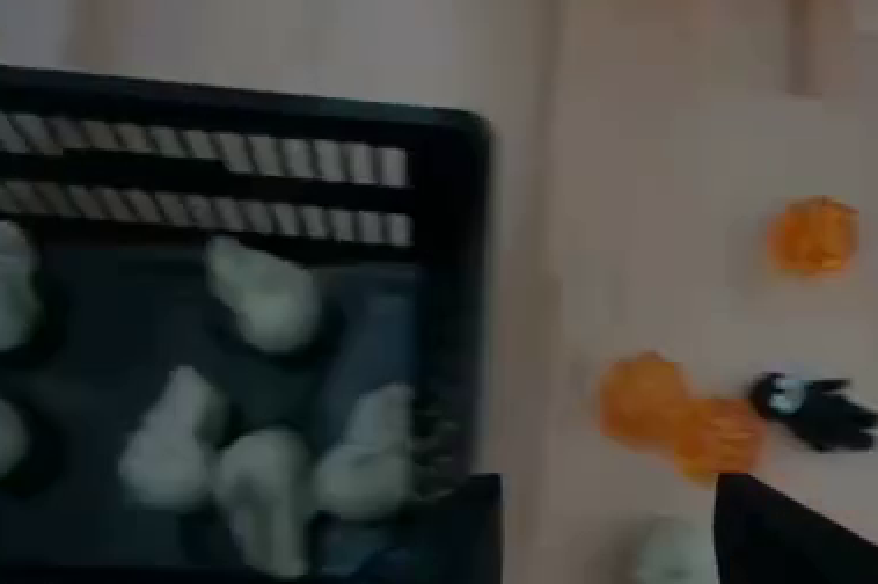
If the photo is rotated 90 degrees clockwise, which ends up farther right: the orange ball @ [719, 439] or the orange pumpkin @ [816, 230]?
The orange pumpkin.

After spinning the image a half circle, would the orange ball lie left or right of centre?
Left.

